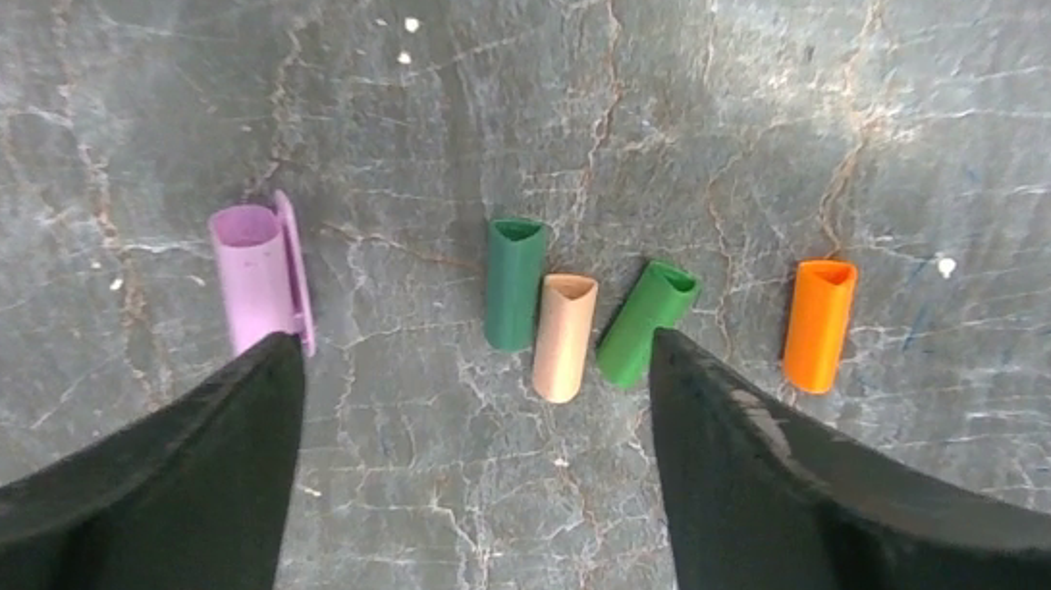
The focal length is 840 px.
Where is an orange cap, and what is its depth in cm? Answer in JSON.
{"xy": [816, 328], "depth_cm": 19.0}
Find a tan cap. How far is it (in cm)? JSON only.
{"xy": [562, 338], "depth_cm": 19.4}
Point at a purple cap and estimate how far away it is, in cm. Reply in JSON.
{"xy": [257, 280], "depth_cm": 18.1}
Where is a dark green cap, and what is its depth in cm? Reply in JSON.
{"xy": [515, 284], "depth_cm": 19.0}
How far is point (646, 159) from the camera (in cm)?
18.4
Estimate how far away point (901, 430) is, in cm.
21.1
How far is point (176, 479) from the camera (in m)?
0.087
